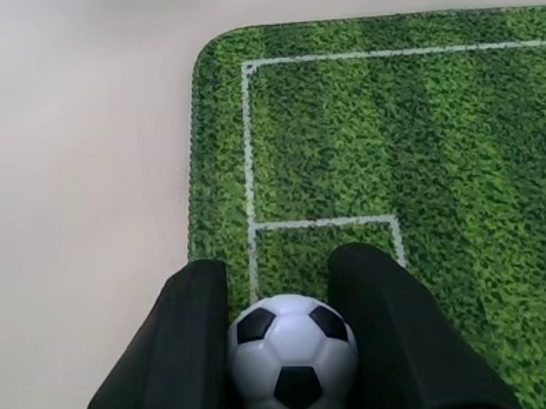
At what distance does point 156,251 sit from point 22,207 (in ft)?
0.11

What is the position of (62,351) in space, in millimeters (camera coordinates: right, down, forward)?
(-40, 28, 100)

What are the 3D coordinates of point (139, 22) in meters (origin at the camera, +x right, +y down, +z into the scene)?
(-0.036, -0.049, 0.147)

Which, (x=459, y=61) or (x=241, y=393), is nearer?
(x=241, y=393)

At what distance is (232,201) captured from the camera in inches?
4.46

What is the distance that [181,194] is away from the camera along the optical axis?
115 mm

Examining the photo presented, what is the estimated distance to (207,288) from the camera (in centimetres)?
8.1

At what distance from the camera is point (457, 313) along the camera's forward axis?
0.323ft

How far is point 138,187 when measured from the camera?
0.12 meters

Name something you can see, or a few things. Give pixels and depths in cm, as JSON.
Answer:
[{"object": "soccer ball", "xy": [292, 361], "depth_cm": 7.4}]

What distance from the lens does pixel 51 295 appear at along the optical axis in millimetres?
107

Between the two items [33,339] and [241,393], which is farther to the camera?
[33,339]

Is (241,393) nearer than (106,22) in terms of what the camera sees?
Yes

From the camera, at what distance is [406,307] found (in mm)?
74

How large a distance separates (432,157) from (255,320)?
0.195 feet

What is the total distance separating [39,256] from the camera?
11.1 cm

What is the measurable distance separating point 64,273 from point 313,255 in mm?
51

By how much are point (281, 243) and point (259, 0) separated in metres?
0.08
